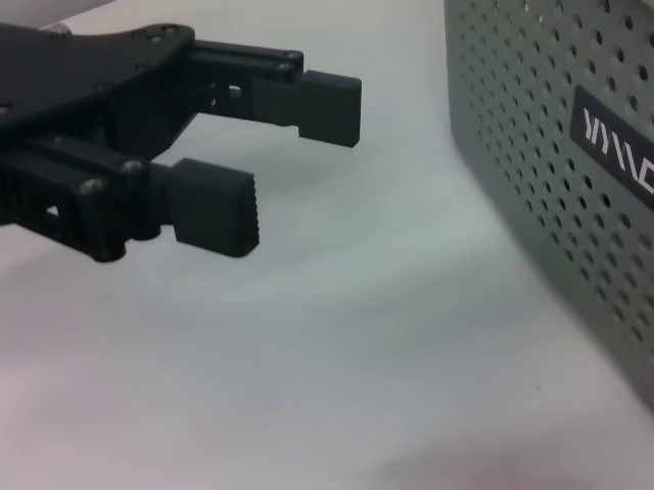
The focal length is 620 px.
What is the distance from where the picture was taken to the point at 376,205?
34.7cm

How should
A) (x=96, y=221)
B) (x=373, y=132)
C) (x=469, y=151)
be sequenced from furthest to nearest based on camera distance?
1. (x=373, y=132)
2. (x=469, y=151)
3. (x=96, y=221)

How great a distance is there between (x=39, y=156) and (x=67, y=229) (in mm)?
18

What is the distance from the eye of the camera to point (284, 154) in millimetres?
385

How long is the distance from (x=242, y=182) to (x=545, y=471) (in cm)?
18.2

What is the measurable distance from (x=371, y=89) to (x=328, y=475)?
0.832 ft

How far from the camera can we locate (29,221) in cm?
14.6

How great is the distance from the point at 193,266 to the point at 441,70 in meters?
0.209

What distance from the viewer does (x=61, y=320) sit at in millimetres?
329

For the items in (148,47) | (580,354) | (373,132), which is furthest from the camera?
(373,132)

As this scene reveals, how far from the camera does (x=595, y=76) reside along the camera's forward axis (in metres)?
0.192

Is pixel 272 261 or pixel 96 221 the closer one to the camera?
pixel 96 221

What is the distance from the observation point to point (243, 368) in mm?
294

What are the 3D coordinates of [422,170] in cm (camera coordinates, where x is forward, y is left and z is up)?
(35.8, -5.2, 4.4)

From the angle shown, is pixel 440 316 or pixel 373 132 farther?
pixel 373 132

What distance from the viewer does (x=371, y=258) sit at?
1.062 feet

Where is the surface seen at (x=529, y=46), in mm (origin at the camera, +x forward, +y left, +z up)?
(223, -70, 72)

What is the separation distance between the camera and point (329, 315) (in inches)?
12.03

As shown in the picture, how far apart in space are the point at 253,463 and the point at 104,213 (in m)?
0.164

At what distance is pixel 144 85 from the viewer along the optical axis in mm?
170

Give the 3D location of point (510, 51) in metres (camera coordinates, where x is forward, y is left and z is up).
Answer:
(0.238, -0.068, 0.075)

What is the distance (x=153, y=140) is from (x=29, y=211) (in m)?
0.046

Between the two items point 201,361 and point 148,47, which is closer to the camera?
point 148,47
